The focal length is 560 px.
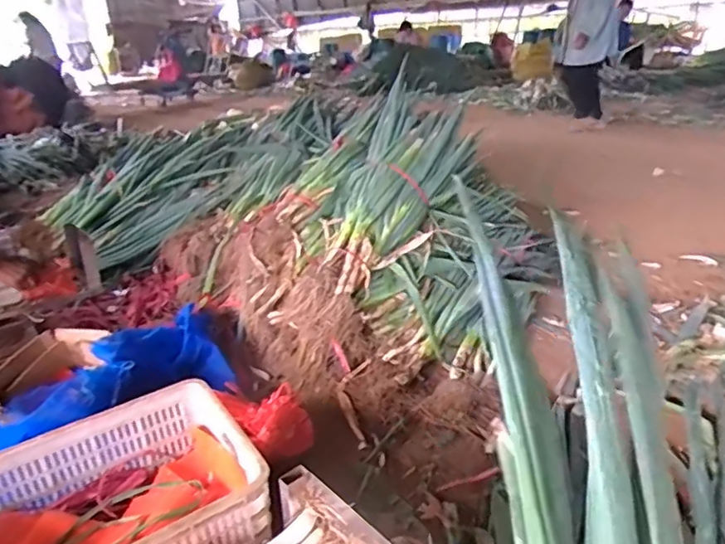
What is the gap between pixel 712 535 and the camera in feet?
3.119

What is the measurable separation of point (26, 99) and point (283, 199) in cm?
76.3

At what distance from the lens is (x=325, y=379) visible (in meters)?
1.548

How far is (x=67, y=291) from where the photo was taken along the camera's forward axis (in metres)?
1.826

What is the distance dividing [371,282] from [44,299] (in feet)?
3.461

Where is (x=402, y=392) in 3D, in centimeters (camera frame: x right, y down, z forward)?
(10.5, 31.5, 146.9)

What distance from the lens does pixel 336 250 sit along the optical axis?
65.29 inches

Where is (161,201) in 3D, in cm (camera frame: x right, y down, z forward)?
(-72.9, -25.7, 204.2)

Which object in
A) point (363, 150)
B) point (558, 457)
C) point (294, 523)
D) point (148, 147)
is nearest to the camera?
point (558, 457)

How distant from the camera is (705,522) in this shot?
963 millimetres

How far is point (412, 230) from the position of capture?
68.97 inches

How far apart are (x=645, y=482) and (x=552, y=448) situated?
0.098 m

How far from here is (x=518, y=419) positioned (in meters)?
0.526

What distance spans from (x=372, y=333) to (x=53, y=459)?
0.878 m

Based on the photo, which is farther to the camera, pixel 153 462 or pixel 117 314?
pixel 117 314

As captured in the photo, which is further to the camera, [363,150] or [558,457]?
[363,150]

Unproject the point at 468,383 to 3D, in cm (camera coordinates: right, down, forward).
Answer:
(27.4, 28.9, 145.7)

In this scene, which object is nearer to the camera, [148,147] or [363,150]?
[363,150]

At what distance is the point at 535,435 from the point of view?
0.518 m

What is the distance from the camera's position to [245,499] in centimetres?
85.0

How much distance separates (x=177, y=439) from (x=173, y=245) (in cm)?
99.0

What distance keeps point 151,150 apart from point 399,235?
1024 millimetres

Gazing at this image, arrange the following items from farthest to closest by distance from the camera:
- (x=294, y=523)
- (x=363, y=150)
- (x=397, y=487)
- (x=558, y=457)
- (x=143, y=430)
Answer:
1. (x=363, y=150)
2. (x=397, y=487)
3. (x=143, y=430)
4. (x=294, y=523)
5. (x=558, y=457)
